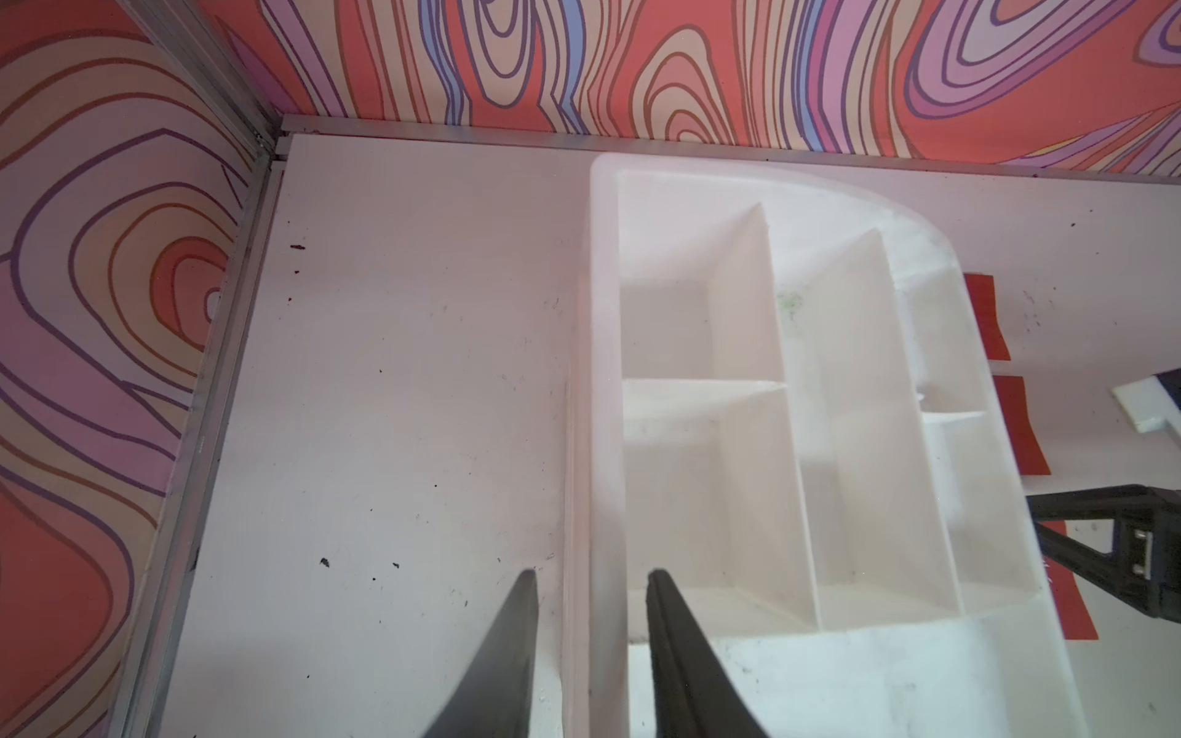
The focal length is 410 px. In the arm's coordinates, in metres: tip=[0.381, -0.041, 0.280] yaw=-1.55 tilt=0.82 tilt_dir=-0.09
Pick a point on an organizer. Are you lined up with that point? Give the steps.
Organizer: at (603, 319)
Spot straight below the gripper: (593, 596)
Gap right in the picture: about 0.003 m
Gap up in the picture: about 0.066 m
Picture right, in the arm's axes = (cos(yaw), sin(yaw)) = (cos(-1.55), sin(-1.55)) = (0.021, -1.000)
Picture up, in the arm's axes = (-sin(yaw), cos(yaw)) = (1.000, 0.021)
Move = gap right * picture right + gap up * picture up = 0.003 * (0.021, -1.000) + 0.066 * (1.000, 0.021) = (0.066, -0.002) m
New position = tip + move = (0.381, -0.041) + (0.066, -0.002) = (0.447, -0.043) m
Distance to move = sqrt(0.066^2 + (-0.002)^2) = 0.066 m
Lined up (within 0.02 m)? 0.066 >= 0.02, so no
